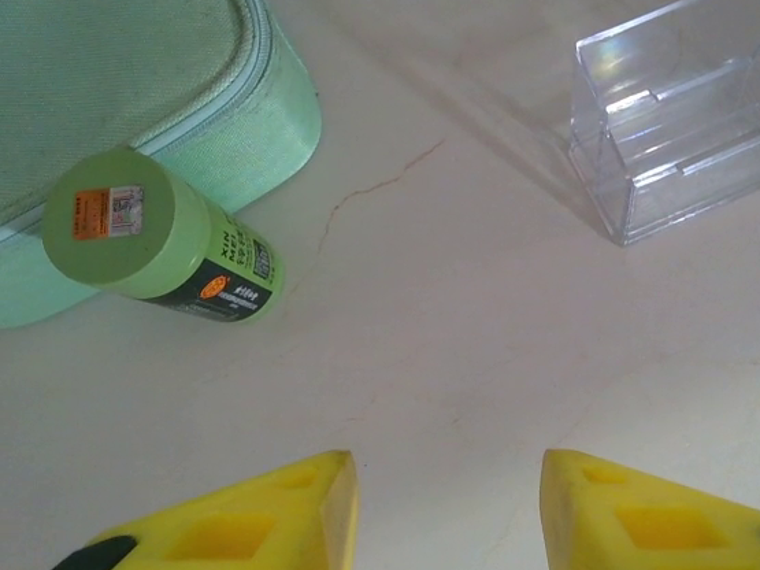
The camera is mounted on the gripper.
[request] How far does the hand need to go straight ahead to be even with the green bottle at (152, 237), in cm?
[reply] Approximately 9.9 centimetres.
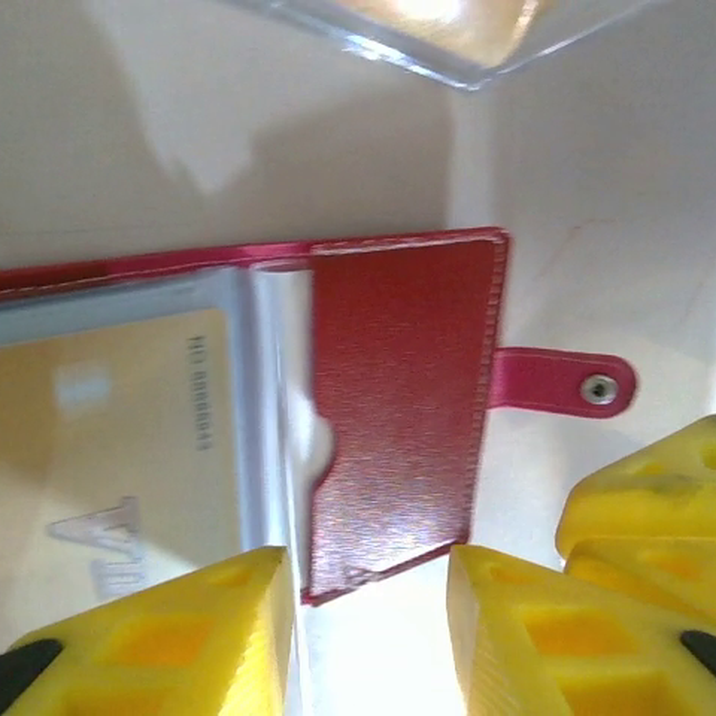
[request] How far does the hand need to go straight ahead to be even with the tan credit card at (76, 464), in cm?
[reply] Approximately 1.7 centimetres.
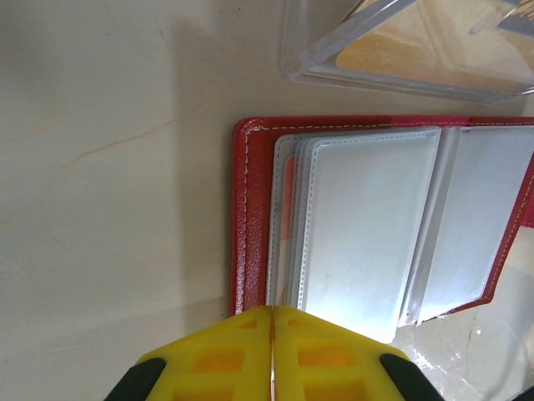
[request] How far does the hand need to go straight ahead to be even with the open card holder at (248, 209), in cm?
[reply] Approximately 1.6 centimetres.
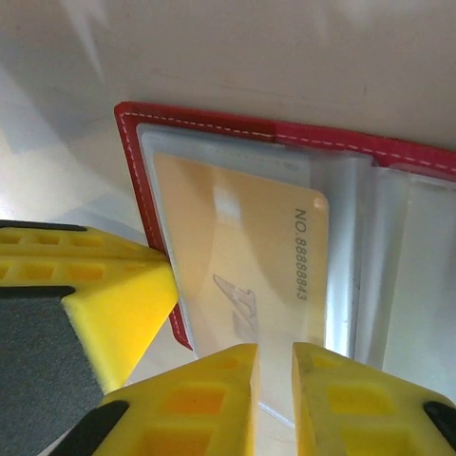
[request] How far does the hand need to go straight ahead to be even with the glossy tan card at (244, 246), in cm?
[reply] Approximately 1.4 centimetres.
